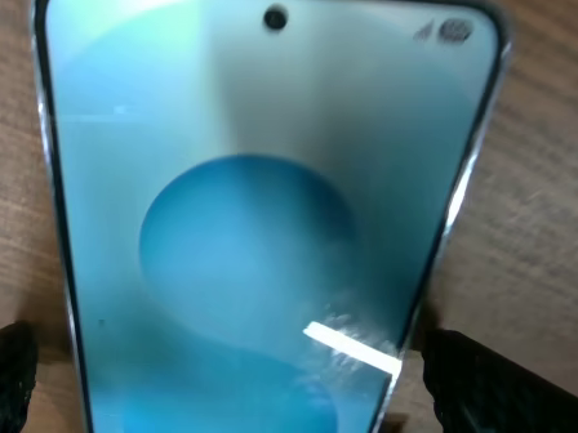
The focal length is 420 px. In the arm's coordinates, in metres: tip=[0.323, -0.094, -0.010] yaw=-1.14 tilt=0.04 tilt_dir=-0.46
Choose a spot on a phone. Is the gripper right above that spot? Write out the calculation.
Phone: pixel (265, 105)
Spot straight below the gripper: (233, 349)
Gap right in the image: about 0.003 m
Gap up in the image: about 0.058 m
Image right, in the arm's axes = (cos(yaw), sin(yaw)) = (cos(-1.14), sin(-1.14)) = (0.418, -0.909)
Image up, in the arm's axes = (-sin(yaw), cos(yaw)) = (0.909, 0.418)
Move = gap right * image right + gap up * image up = 0.003 * (0.418, -0.909) + 0.058 * (0.909, 0.418) = (0.054, 0.022) m
Goal = tip + move = (0.323, -0.094) + (0.054, 0.022) = (0.377, -0.072) m
Distance to move = sqrt(0.054^2 + 0.022^2) = 0.058 m
Lined up (within 0.02 m)? 0.058 >= 0.02, so no
